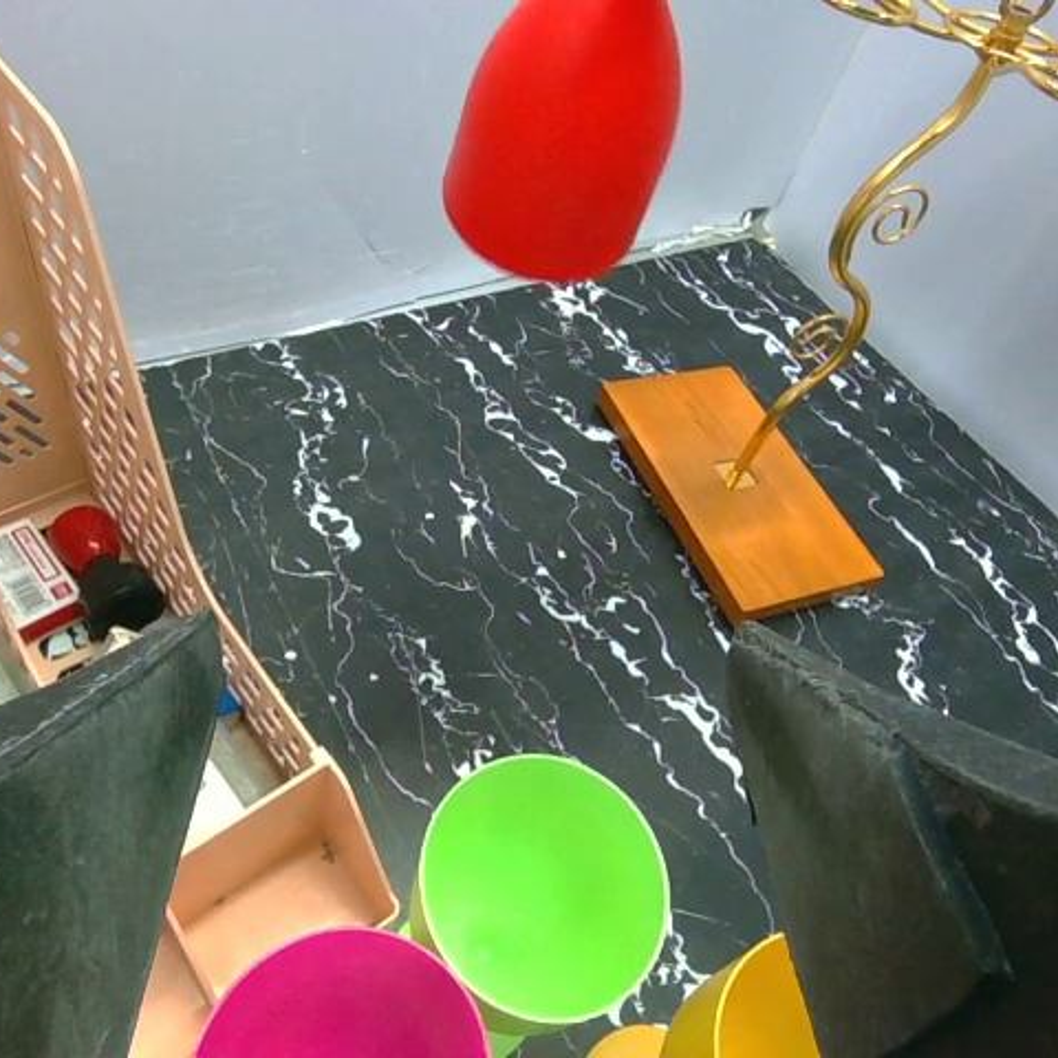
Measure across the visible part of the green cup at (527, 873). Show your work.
Actual size: about 8.1 cm
Edge pixels: (457, 787), (625, 995)
Size in pixels = sqrt((625 - 457)^2 + (995 - 787)^2) = 267 px
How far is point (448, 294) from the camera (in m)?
0.723
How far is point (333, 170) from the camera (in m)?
0.612
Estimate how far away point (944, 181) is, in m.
0.737
